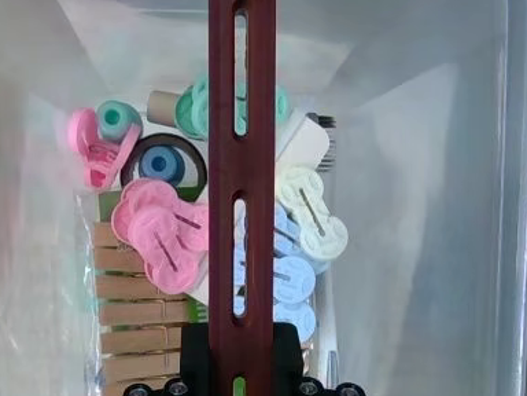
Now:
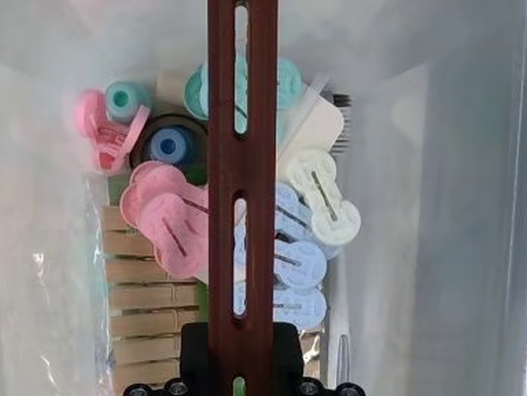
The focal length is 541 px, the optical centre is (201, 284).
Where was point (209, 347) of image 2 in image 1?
on the gripper
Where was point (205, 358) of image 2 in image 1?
on the gripper
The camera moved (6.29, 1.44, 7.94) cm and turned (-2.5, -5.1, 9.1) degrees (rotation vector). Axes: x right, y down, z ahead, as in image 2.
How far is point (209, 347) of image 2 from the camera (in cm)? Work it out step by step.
Match in image 1: it moves with the camera, so can't triangulate
Estimated depth: about 16.3 cm
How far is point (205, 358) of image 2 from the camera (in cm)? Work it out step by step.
Match in image 1: it moves with the camera, so can't triangulate
Estimated depth: about 16.2 cm
